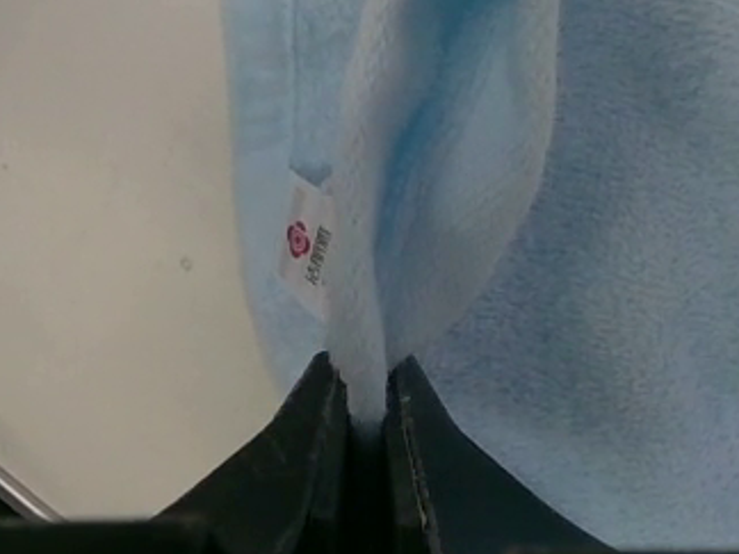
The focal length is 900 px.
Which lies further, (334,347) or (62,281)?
(62,281)

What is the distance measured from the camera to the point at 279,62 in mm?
223

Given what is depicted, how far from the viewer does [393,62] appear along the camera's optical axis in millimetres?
135

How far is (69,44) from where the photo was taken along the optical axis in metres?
0.261

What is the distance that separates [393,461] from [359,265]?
0.036 m

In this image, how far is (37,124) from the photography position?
279 millimetres

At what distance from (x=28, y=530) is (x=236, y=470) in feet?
0.201

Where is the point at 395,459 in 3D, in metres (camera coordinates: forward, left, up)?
(0.101, -0.003, -0.020)

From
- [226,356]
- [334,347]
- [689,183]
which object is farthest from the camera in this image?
[226,356]

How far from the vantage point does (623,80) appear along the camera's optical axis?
184 mm

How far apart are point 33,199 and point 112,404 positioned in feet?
0.253

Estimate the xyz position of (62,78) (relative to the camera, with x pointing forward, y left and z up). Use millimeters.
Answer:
(268, 92, 59)

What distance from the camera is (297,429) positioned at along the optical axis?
0.357ft

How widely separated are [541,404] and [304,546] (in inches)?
5.55

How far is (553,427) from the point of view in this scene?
209 mm

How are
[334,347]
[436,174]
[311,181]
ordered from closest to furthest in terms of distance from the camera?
[334,347]
[436,174]
[311,181]

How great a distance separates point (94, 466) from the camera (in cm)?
33.7

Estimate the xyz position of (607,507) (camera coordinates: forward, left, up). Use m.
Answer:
(0.214, -0.057, -0.055)

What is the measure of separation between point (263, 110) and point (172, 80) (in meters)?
0.037

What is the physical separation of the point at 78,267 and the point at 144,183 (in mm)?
48

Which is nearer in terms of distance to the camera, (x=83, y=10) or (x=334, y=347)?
(x=334, y=347)

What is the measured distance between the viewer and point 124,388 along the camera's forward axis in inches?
12.30

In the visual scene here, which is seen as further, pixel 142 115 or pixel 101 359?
pixel 101 359
